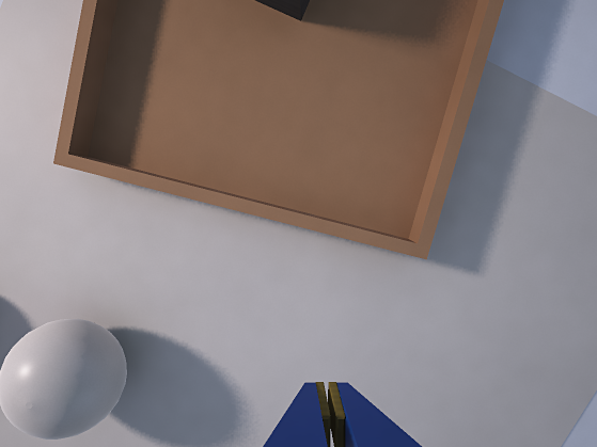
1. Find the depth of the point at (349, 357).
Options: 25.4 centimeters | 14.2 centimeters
25.4 centimeters
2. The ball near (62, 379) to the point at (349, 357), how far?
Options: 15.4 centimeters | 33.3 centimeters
15.4 centimeters
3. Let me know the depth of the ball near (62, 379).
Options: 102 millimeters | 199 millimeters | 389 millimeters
199 millimeters
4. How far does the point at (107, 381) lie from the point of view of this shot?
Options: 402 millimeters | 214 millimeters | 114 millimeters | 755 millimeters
214 millimeters
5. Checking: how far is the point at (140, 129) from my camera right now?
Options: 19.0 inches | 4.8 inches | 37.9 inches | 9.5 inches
9.5 inches
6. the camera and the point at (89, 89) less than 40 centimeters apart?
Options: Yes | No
Yes
